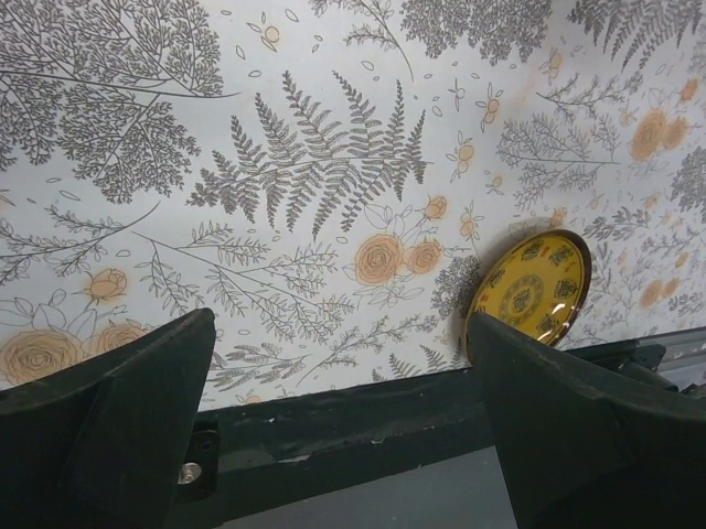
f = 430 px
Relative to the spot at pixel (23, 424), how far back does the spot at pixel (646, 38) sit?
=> About 280 mm
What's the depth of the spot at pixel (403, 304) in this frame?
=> About 343 mm
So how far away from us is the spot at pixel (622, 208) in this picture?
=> About 422 mm
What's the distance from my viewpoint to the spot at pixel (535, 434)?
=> About 97 mm
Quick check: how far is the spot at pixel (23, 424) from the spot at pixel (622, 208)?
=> About 489 mm
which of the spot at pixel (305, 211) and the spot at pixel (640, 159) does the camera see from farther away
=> The spot at pixel (640, 159)
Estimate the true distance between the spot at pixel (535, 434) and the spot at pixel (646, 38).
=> About 385 mm
